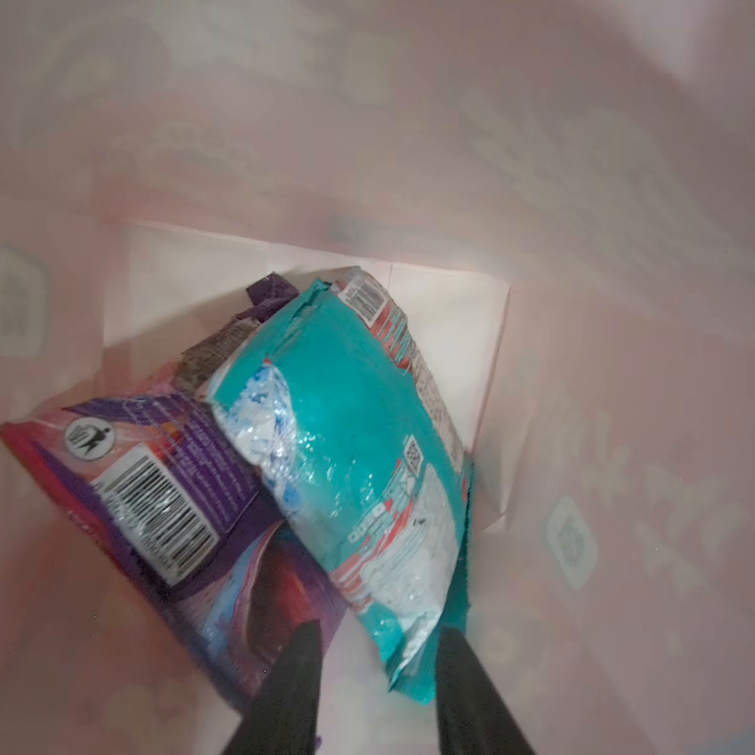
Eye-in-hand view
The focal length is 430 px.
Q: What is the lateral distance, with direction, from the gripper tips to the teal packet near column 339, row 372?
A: 1.4 cm left
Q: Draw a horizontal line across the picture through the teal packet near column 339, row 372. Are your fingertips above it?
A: Nope
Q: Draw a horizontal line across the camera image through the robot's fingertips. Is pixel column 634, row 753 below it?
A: Yep
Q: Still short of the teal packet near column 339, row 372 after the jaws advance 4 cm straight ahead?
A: Yep
